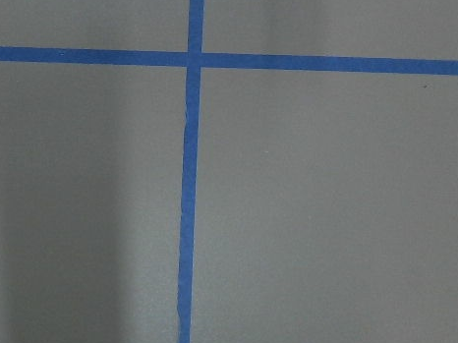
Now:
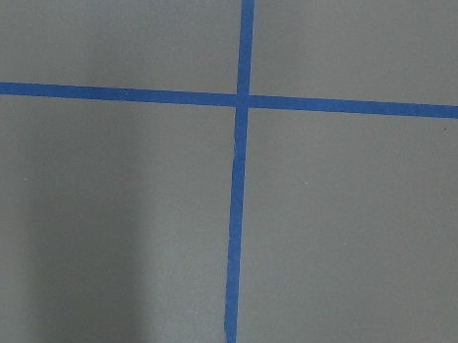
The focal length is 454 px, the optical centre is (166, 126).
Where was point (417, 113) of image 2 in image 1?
[392, 69]
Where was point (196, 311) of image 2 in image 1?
[146, 292]
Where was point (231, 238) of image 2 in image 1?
[183, 213]
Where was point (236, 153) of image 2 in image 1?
[187, 120]
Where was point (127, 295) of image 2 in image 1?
[71, 277]
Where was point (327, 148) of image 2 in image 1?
[290, 112]
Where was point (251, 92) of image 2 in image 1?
[203, 50]
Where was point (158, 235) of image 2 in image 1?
[103, 212]
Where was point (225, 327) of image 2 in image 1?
[179, 309]
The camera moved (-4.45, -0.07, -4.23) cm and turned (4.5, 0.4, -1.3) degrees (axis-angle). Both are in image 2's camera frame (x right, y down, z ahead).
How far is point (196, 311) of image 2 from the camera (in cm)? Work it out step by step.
In image 1: (146, 292)
Lens distortion: small
With the camera's turn undone = (146, 292) rotated by (-4.5, -0.4, 1.3) degrees = (138, 333)
Shift in x = 138 - 196 = -58 px
Pixels from centre = 138 - 166 = -28 px
Depth = (focal length · move right - pixels from centre · move ahead) / shift = (454 · (-4.45) - (-28) · (-4.23)) / (-58) = (-2020.3 - 118.44) / (-58) = -2138.74 / (-58) = 36.9 cm
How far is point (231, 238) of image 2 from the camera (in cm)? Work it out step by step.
In image 1: (183, 213)
Lens distortion: small
With the camera's turn undone = (183, 213) rotated by (-4.5, -0.4, 1.3) degrees = (178, 251)
Shift in x = 178 - 231 = -53 px
Pixels from centre = 178 - 166 = 12 px
Depth = (focal length · move right - pixels from centre · move ahead) / shift = (454 · (-4.45) - 12 · (-4.23)) / (-53) = (-2020.3 - (-50.76)) / (-53) = -1969.54 / (-53) = 37.2 cm
